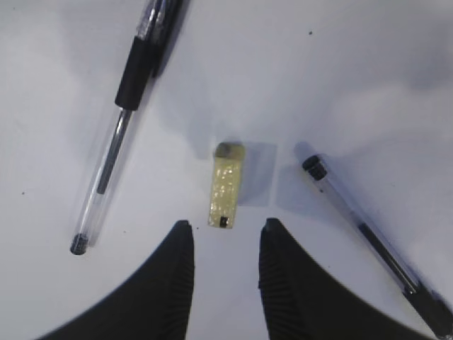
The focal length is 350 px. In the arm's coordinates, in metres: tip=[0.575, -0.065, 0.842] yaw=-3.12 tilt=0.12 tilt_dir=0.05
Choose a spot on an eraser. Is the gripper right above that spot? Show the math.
Eraser: pixel (226, 184)
Going straight down, the gripper lands at: (230, 192)
Gap right in the image ≈ -0.002 m
Gap up in the image ≈ 0.003 m
Image right, in the arm's axes = (cos(yaw), sin(yaw)) = (cos(-3.12), sin(-3.12)) = (-1.000, -0.022)
Image up, in the arm's axes = (-sin(yaw), cos(yaw)) = (0.022, -1.000)
Move = gap right · image right + gap up · image up = -0.002 · (-1.000, -0.022) + 0.003 · (0.022, -1.000) = (0.002, -0.003) m
New position = tip + move = (0.575, -0.065) + (0.002, -0.003) = (0.577, -0.068) m
Length of the move = √(0.002² + (-0.003)²) = 0.004 m
Lined up (within 0.02 m)? 0.004 < 0.02, so yes
